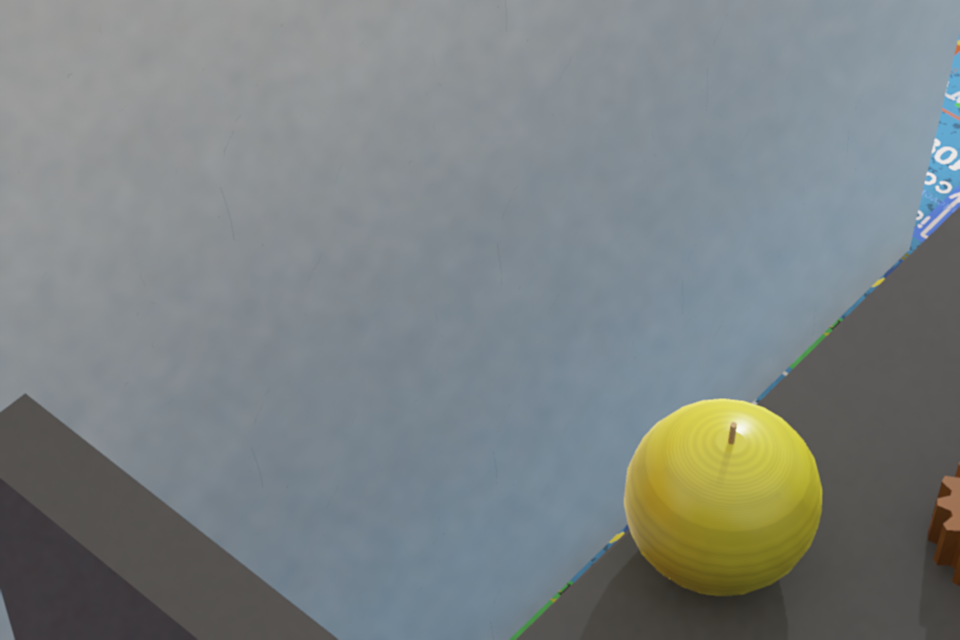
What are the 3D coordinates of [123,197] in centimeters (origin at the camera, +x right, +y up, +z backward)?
(-17.6, 6.1, -107.8)

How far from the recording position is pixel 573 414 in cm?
167.1

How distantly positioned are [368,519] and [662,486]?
713 millimetres

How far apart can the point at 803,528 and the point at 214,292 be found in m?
0.481

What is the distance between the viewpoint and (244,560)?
1.378 meters

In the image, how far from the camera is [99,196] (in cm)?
106.2

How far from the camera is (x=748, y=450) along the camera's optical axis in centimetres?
79.0

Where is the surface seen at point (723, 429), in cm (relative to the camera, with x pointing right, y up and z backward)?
(8.9, -4.0, -79.6)

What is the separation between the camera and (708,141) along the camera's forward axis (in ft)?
5.245

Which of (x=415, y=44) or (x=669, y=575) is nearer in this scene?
(x=669, y=575)

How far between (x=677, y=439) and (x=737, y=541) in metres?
0.044

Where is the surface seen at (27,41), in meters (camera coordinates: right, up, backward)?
(-0.200, 0.123, -0.963)

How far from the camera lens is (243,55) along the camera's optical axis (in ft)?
3.588

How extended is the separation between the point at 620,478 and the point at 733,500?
1043 mm

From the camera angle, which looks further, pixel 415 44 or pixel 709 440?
pixel 415 44

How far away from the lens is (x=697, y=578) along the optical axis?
0.797m

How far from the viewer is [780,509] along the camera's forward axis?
786mm

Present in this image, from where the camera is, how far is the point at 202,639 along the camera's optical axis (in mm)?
466

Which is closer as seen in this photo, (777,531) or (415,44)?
(777,531)

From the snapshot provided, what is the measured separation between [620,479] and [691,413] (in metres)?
1.022

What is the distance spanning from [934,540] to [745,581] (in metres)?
0.093
